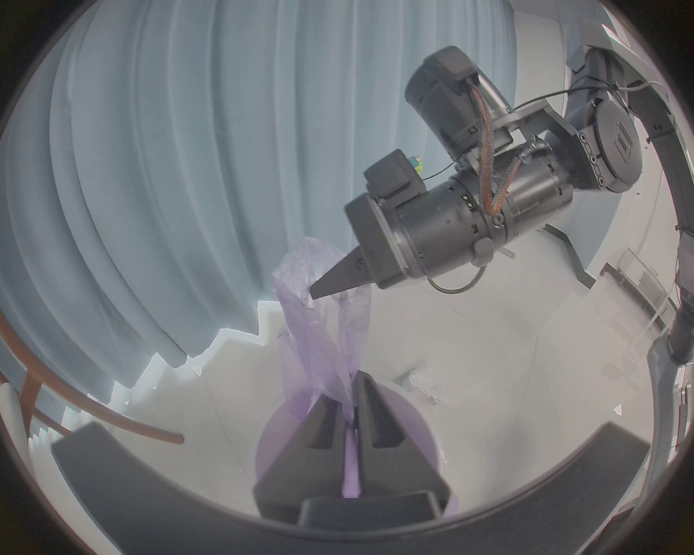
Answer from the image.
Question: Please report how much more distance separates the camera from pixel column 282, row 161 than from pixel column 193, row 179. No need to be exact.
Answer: about 10cm

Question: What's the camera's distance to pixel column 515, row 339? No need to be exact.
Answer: about 52cm

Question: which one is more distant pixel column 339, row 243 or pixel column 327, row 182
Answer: pixel column 339, row 243

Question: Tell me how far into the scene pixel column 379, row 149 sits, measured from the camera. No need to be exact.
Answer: about 51cm

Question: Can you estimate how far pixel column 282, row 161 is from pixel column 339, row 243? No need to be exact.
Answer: about 32cm

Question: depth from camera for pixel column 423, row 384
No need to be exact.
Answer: about 39cm

